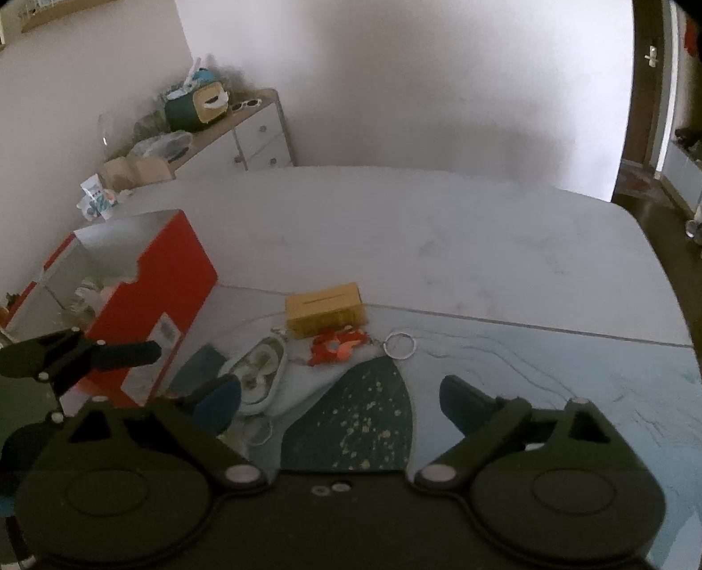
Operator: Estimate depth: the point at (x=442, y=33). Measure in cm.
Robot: 78.8 centimetres.
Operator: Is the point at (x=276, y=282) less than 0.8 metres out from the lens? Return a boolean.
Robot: True
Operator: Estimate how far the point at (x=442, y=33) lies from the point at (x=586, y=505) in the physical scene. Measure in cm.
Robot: 114.6 centimetres.
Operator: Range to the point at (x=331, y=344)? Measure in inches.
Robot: 11.2 inches.
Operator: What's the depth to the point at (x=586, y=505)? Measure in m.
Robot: 0.038 metres.
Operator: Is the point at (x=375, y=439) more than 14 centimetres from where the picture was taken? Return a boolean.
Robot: True
